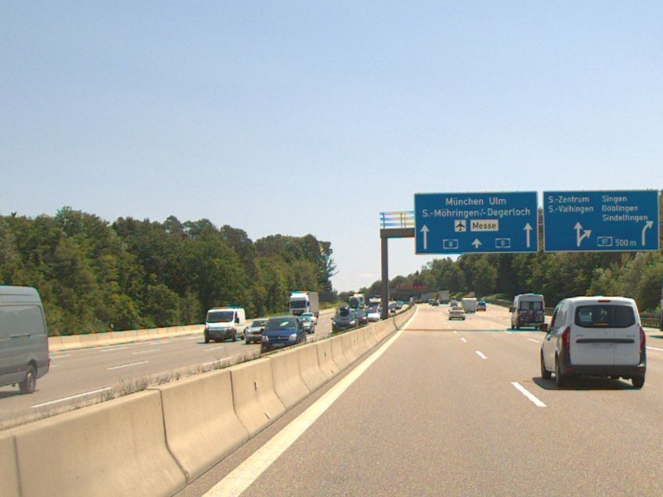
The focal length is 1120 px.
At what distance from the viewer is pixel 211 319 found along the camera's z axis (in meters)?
77.7

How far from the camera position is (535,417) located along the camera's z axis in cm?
1567

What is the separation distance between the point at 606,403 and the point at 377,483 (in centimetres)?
935

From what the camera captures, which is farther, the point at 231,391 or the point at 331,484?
the point at 231,391

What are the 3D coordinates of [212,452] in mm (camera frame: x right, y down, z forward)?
(-1153, 1885, 11009)

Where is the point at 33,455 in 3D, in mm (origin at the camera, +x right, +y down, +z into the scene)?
(-1714, 1145, 6683)

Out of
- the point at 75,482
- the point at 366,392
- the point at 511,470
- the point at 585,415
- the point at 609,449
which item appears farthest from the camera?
the point at 366,392

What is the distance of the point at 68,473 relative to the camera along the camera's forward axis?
7.27 metres

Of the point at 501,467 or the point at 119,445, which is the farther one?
the point at 501,467

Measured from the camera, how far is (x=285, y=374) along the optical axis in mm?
18103

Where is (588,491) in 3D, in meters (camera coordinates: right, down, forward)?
(2.18, 1.96, 9.30)

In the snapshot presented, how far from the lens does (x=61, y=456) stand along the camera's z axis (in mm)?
7201

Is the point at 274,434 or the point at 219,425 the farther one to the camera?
the point at 274,434

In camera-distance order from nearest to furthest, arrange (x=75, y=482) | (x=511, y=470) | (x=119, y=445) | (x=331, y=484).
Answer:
(x=75, y=482), (x=119, y=445), (x=331, y=484), (x=511, y=470)

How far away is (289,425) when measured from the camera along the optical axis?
14749mm

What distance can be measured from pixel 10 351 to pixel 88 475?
21015 millimetres

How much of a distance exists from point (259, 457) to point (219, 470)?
3.01 feet

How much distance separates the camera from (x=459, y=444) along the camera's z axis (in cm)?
1260

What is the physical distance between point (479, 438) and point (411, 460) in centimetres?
200

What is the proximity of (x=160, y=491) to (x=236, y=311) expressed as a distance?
69594mm

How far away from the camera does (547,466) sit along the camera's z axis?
35.3ft

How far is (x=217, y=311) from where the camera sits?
78.5 metres

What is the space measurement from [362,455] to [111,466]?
405 cm
